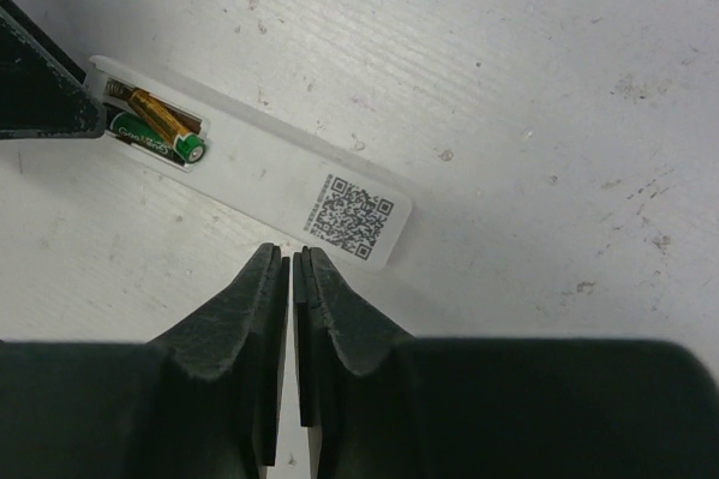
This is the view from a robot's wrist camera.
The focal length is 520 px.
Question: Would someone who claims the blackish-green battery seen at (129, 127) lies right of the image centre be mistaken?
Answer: Yes

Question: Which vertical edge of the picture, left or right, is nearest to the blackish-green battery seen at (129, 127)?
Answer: Left

